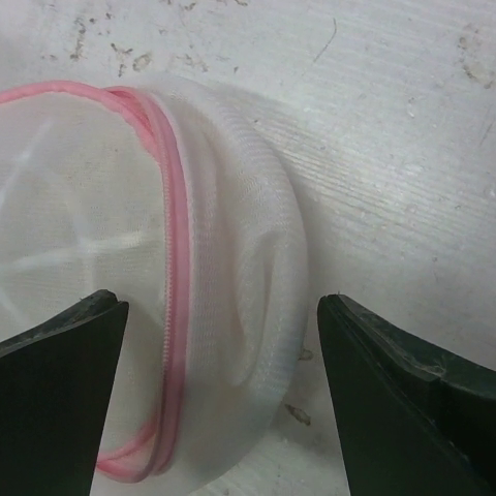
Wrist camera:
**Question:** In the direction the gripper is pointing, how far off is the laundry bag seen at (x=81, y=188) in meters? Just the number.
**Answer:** 0.048

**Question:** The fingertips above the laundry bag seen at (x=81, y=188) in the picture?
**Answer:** no

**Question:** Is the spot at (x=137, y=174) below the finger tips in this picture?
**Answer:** no

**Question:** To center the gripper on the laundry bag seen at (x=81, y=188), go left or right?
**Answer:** left

